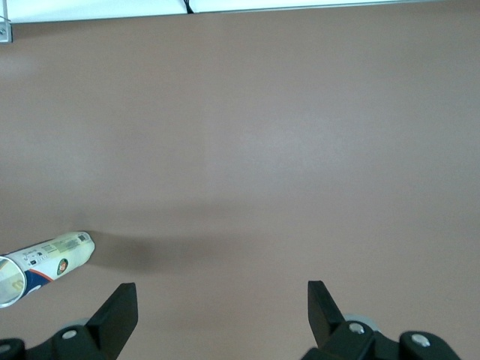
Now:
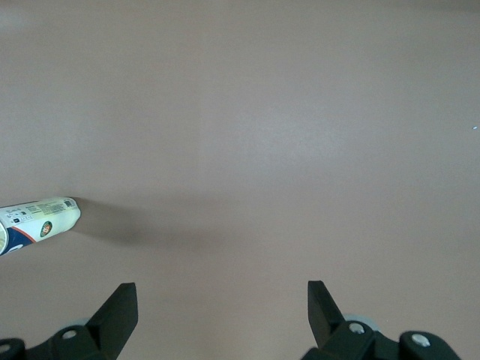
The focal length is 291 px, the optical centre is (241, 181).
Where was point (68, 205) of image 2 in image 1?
[82, 239]
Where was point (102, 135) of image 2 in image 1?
[110, 167]
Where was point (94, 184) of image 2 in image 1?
[105, 216]
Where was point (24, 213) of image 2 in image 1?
[40, 253]
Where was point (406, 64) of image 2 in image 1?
[406, 69]
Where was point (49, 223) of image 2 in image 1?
[65, 260]
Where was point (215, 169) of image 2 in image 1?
[223, 192]
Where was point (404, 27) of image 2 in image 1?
[399, 34]
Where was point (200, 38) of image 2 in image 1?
[198, 64]
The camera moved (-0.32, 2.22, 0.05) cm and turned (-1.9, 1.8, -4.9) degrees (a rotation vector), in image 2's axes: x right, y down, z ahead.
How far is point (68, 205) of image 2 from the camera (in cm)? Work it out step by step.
Match in image 1: (82, 239)
Lens distortion: small
With the camera's turn undone = (82, 239) rotated by (1.9, -1.8, 4.9) degrees = (67, 216)
Parallax in y = 216 - 205 = 11 px
Pixels from centre = 216 - 181 = 35 px
Depth = (focal length · move down - pixels from centre · move ahead) / parallax = (291 · 2.22 - 35 · 0.05) / 11 = (646.02 - 1.75) / 11 = 644.27 / 11 = 58.6 cm
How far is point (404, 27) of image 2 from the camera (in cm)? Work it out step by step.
Match in image 1: (399, 34)
Lens distortion: small
With the camera's turn undone = (399, 34) rotated by (1.9, -1.8, 4.9) degrees = (402, 38)
Parallax in y = 38 - 27 = 11 px
Pixels from centre = 38 - 181 = -143 px
Depth = (focal length · move down - pixels from centre · move ahead) / parallax = (291 · 2.22 - (-143) · 0.05) / 11 = (646.02 - (-7.15)) / 11 = 653.17 / 11 = 59.4 cm
